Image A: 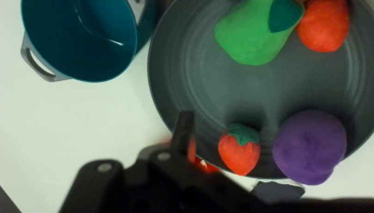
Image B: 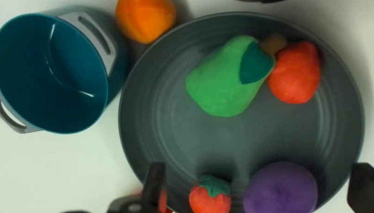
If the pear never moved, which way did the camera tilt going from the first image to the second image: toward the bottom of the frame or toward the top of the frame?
Toward the top of the frame
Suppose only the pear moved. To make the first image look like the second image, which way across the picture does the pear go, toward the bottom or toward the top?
Toward the bottom
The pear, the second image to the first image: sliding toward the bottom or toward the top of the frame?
Toward the top
